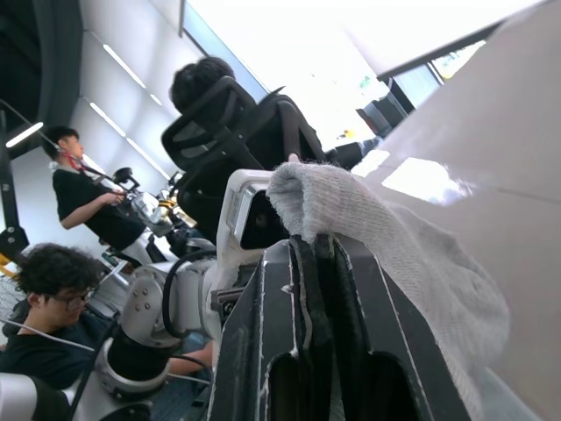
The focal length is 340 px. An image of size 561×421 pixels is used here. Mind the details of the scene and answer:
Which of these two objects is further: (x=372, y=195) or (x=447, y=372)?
(x=372, y=195)

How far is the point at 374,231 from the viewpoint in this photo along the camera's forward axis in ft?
0.350

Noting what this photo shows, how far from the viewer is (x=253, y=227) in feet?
0.652

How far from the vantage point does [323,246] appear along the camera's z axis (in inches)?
3.42

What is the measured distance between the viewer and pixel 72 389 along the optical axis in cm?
33.1

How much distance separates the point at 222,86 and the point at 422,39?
658mm

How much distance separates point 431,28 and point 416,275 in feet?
3.758

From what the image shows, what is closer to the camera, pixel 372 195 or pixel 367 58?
pixel 372 195

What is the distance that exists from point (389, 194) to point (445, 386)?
44.8 cm

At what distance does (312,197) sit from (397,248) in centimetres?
3.6

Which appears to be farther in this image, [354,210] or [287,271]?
[354,210]

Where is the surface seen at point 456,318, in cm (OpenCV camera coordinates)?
(6.2, 3.9, 11.9)

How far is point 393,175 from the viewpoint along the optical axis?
0.519 metres

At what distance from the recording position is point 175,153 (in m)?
0.957

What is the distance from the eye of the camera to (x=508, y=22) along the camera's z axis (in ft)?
2.086

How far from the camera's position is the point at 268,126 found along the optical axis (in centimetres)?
95.8

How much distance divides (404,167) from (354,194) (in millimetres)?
443

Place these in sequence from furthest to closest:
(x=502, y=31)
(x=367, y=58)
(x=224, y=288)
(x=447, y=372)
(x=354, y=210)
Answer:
(x=367, y=58) > (x=502, y=31) > (x=224, y=288) > (x=354, y=210) > (x=447, y=372)

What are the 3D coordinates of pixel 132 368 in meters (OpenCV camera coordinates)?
(-0.132, 0.145, 0.309)

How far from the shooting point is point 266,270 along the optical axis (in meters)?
0.074

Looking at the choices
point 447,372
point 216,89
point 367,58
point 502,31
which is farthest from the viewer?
point 367,58

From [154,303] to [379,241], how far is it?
235mm

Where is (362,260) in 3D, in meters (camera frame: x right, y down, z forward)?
(0.018, 0.012, 0.076)
